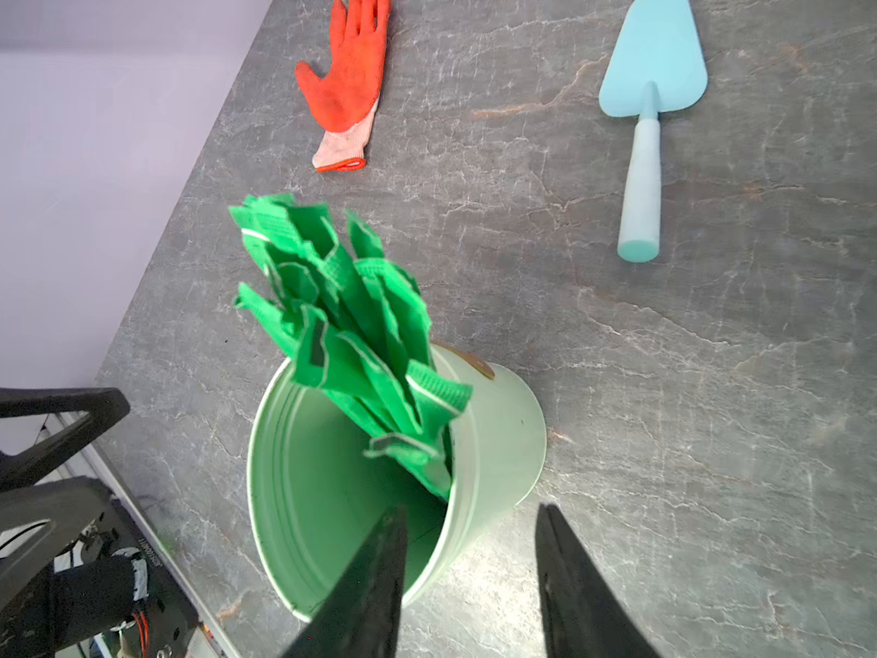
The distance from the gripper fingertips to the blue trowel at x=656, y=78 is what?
31.9 centimeters

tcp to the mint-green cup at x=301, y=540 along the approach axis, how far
4.5 centimeters

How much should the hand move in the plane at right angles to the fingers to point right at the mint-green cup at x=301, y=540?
left by 7.6 centimeters, then down by 7.1 centimeters

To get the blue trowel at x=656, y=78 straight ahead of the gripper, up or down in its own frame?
up

